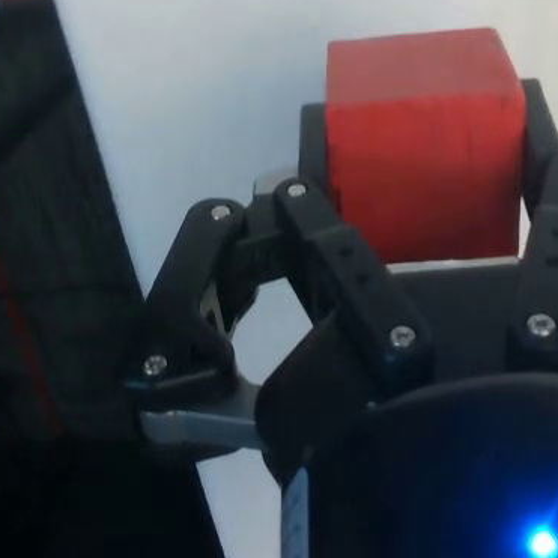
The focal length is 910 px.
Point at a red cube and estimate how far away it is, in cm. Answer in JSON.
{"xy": [427, 139], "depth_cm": 19.5}
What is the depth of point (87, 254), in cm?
141.1
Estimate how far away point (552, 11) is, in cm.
34.6
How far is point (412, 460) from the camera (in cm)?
11.4
